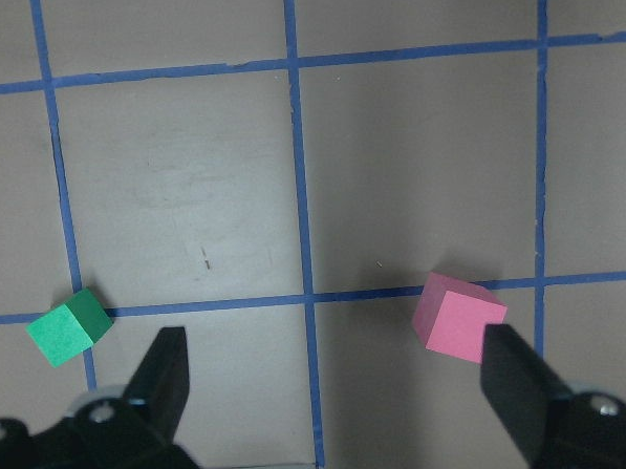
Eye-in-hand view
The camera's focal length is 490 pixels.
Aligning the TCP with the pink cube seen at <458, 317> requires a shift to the right.
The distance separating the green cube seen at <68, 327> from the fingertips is 38 cm.
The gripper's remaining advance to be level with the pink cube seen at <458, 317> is 27 cm.
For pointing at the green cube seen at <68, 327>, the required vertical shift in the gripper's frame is down.
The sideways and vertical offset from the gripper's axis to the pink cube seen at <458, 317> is 13 cm to the right and 11 cm down.
